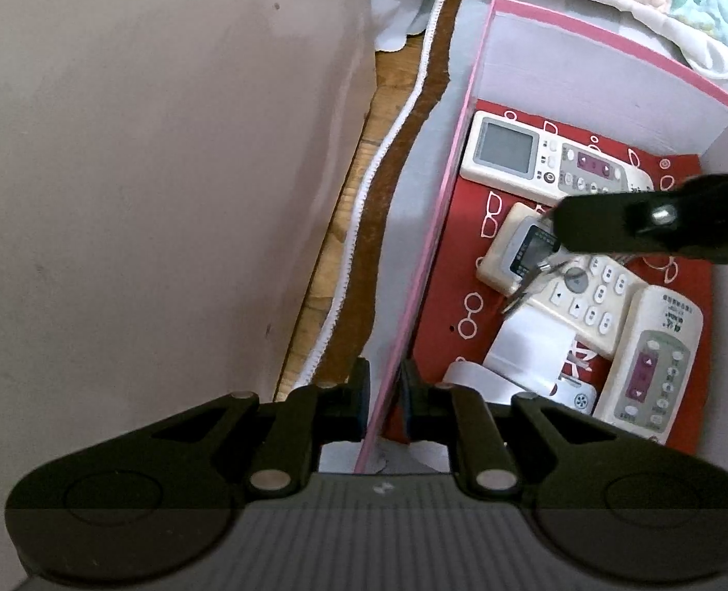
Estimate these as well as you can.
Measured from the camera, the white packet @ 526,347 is 20.0 centimetres away.
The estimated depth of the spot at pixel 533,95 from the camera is 25.2 centimetres.
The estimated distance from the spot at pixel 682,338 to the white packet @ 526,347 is 9.9 centimetres.
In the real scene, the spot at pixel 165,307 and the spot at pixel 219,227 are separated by 3.9 centimetres, point to point.
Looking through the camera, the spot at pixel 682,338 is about 16.6 centimetres away.
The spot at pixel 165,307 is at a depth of 12.2 centimetres.
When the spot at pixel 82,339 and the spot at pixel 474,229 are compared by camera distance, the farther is the spot at pixel 474,229.
